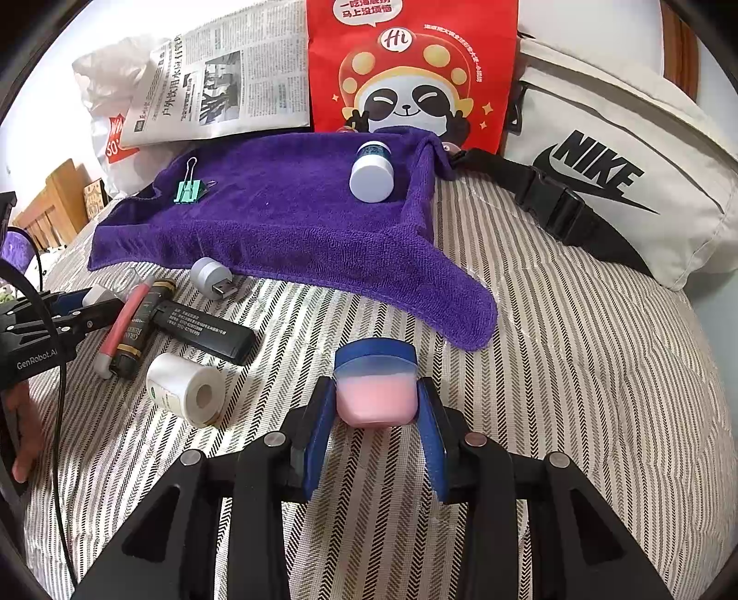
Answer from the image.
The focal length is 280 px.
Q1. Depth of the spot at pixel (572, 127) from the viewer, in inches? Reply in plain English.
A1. The spot at pixel (572, 127) is at a depth of 7.1 in.

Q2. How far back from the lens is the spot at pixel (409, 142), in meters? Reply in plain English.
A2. In this image, the depth of the spot at pixel (409, 142) is roughly 0.259 m.

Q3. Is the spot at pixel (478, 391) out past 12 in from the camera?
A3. No

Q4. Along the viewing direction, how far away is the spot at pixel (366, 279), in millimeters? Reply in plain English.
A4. The distance between the lens and the spot at pixel (366, 279) is 153 mm.

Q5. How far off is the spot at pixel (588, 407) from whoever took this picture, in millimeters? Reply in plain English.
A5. The spot at pixel (588, 407) lies at roughly 114 mm from the camera.

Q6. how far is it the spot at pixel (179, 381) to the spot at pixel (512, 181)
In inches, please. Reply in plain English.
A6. In the real scene, the spot at pixel (179, 381) and the spot at pixel (512, 181) are separated by 13.0 in, point to point.

